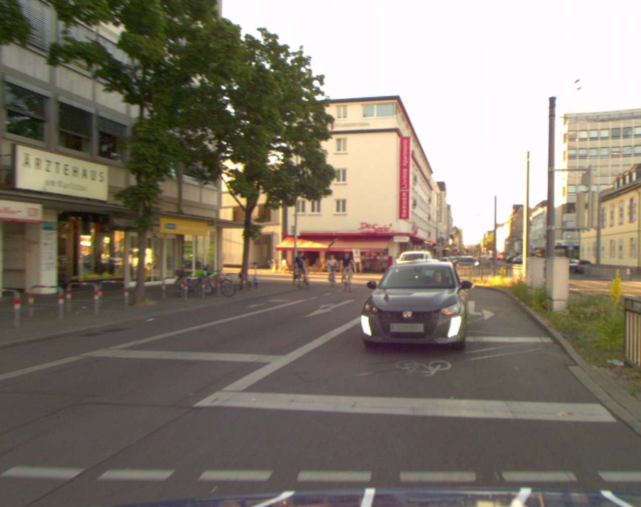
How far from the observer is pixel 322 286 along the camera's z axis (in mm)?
24755

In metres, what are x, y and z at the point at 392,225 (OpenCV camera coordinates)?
(6.49, -2.40, 39.58)

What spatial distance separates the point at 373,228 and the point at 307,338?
32922 millimetres

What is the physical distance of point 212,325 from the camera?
1192 cm

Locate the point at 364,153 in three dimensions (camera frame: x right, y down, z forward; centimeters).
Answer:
(434, -913, 4207)

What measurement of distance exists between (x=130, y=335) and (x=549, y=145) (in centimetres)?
1265

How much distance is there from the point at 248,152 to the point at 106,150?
1072cm

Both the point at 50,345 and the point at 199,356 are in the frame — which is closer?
the point at 199,356

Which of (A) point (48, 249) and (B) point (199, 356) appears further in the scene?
(A) point (48, 249)

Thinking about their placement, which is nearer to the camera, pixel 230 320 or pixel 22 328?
pixel 22 328

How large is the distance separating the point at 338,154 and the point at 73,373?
37.6 metres

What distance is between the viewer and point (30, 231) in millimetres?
16628

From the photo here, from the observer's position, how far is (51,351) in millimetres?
9067

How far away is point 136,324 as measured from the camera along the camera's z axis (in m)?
12.0

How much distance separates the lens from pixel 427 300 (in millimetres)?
7948

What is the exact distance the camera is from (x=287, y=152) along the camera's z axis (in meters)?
21.2

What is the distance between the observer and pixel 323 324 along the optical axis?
37.8 ft

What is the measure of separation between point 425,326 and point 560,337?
3054mm

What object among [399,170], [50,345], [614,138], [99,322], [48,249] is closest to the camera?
[50,345]

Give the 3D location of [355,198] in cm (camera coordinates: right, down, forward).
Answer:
(352, -504, 4236)

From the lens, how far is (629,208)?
45501mm

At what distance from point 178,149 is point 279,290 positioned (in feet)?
26.4

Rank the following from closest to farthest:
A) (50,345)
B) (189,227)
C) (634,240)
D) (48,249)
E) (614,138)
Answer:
(50,345) < (48,249) < (189,227) < (634,240) < (614,138)
